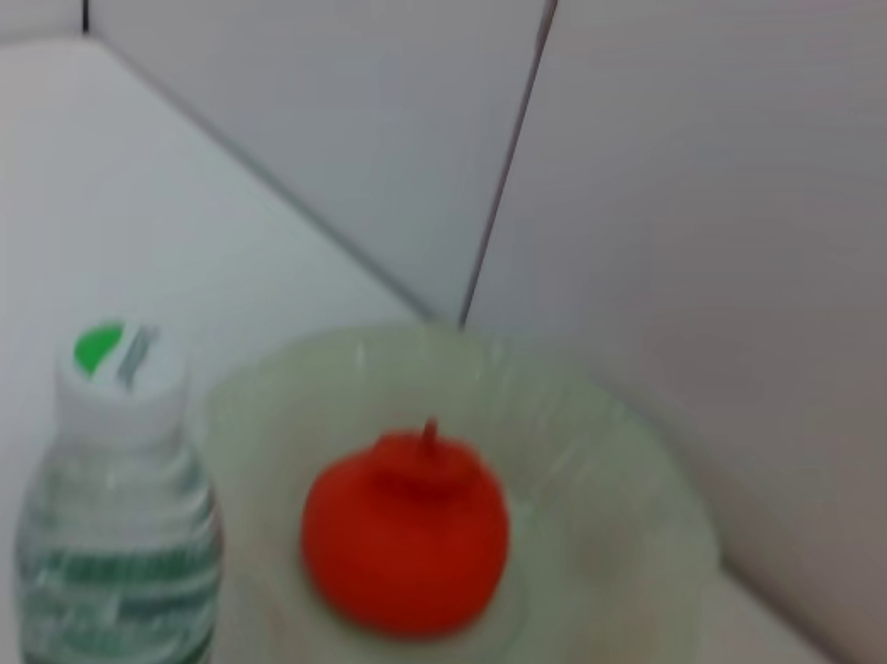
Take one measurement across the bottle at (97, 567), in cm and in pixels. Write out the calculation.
Real size ≈ 5.6 cm
Edges: (16, 567), (220, 567)
Size in the image = 220 - 16 = 204 px
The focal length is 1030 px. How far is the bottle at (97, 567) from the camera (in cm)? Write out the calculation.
Depth = focal length × real size / size in the image = 1030 × 5.6 / 204 = 28.3 cm
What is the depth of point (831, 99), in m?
0.380
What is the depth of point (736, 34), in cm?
39.8
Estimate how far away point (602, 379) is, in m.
0.513
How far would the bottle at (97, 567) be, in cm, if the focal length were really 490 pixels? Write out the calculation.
Depth = focal length × real size / size in the image = 490 × 5.6 / 204 = 13.5 cm
